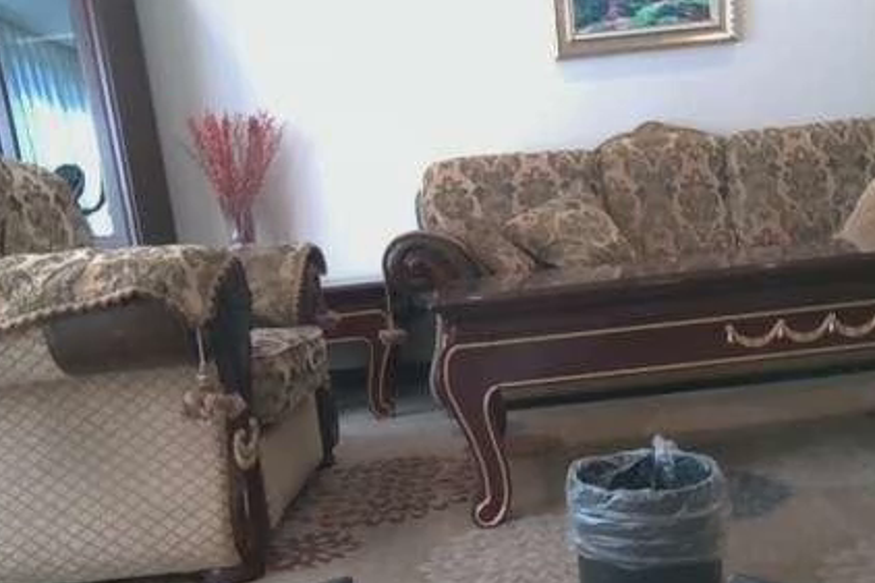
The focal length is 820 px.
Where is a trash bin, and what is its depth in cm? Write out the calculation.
Location: (647, 507)
Edges: (576, 551), (722, 547)
Apparent size = √((722 - 576)² + (551 - 547)²) = 146 px
Physical size ≈ 20.4 cm
Distance = focal length · physical size / apparent size = 820 · 20.4 / 146 = 114.6 cm
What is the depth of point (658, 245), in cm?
333.7
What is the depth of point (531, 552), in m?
1.648
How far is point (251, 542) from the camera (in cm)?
161.1
